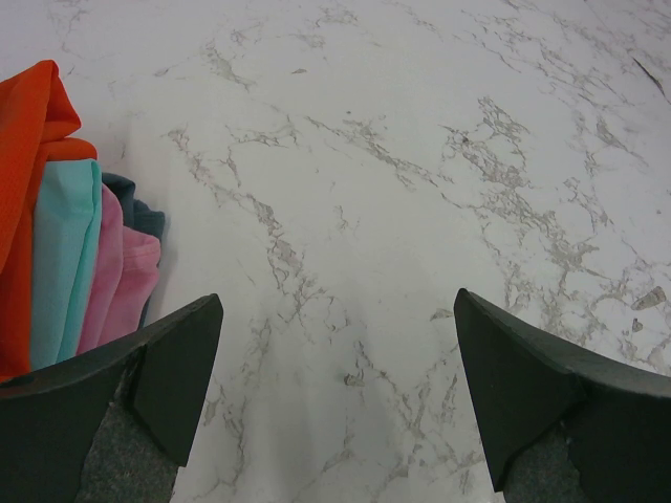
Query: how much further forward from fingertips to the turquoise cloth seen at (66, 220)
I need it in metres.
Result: 0.037 m.
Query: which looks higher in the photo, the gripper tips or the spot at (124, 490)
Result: The gripper tips.
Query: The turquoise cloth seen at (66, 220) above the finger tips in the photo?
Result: Yes.
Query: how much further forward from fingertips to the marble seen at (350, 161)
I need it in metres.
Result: 0.151 m.
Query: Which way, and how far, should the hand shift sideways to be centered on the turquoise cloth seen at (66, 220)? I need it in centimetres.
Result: 11.2 cm to the left.
